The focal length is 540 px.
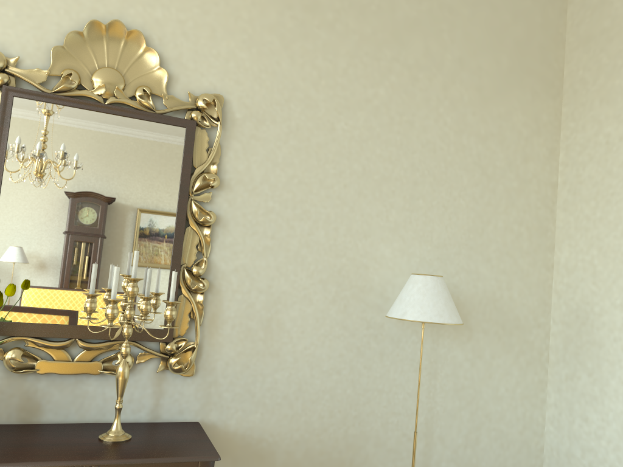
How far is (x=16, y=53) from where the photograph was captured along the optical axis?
7.71 feet

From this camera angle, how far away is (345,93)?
9.61 ft

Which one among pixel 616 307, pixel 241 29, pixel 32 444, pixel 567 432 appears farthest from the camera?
pixel 567 432

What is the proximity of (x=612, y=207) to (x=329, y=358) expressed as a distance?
1.83m

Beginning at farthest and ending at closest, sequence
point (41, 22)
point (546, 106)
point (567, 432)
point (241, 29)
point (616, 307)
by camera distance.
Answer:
1. point (546, 106)
2. point (567, 432)
3. point (616, 307)
4. point (241, 29)
5. point (41, 22)

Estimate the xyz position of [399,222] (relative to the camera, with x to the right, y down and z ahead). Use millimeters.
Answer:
(492, -63, 3019)

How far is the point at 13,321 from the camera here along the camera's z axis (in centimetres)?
226

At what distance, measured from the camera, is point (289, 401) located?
274 centimetres

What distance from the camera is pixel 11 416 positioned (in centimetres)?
229

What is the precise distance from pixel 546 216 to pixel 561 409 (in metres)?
1.18

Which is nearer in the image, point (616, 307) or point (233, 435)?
point (233, 435)

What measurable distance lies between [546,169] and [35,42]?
9.63 feet

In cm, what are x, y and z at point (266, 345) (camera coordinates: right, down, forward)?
(-23, 56, 271)

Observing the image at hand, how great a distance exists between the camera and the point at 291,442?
2.73m

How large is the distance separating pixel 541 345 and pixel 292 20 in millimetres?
2426

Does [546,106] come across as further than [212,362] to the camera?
Yes

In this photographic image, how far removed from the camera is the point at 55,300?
7.61 feet

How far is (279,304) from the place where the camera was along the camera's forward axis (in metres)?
2.74

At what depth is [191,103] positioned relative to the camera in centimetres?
260

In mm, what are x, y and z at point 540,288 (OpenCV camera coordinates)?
(1431, 344, 3371)

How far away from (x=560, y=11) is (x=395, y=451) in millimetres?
2951

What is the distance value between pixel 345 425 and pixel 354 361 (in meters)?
0.34

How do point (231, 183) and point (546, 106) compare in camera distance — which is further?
point (546, 106)
